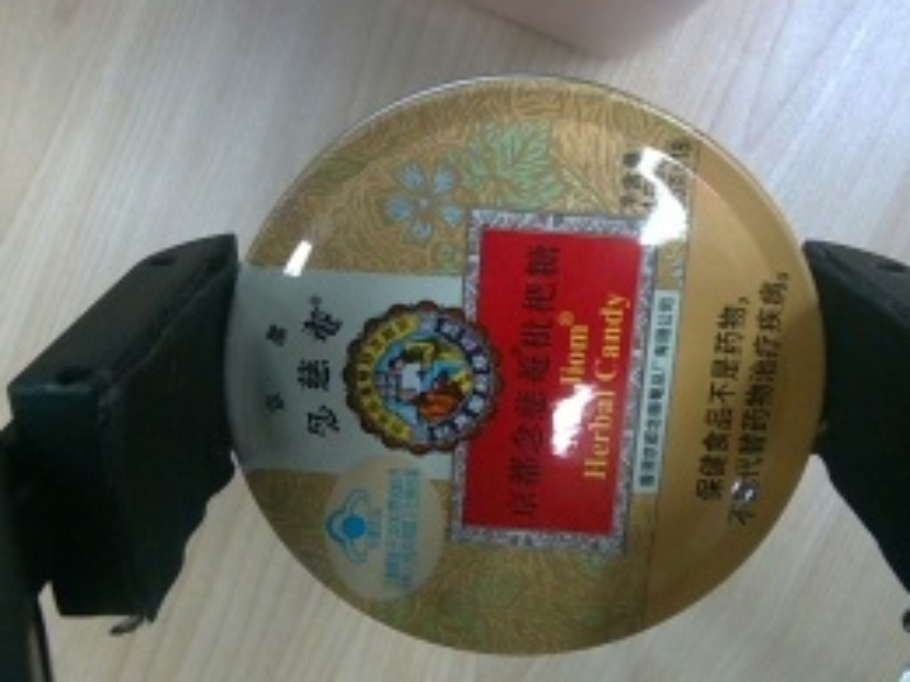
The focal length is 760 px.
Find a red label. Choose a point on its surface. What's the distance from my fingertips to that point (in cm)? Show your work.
Where the fingertips would meet: at (509, 313), depth ~ 11.4 cm
Red label: at (554, 278), depth ~ 8.4 cm
Forward = object depth - fingertip depth = 8.4 - 11.4 = -3.0 cm
Right of the fingertips ~ 0.3 cm
Down from the fingertips ~ -0.6 cm
Total distance = sqrt(forward**2 + right**2 + down**2) = sqrt((-3.0)**2 + 0.3**2 + (-0.6)**2) = 3.1 cm
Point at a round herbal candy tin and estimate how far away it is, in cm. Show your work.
Position in the image: (523, 337)
Opposite edges: (229, 365), (820, 365)
Apparent size = 820 - 229 = 591 px
Real size ~ 6.8 cm
Distance = focal length * real size / apparent size = 760 * 6.8 / 591 = 8.7 cm
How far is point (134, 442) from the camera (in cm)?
6.9
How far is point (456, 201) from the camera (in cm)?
8.4
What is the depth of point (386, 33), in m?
0.244
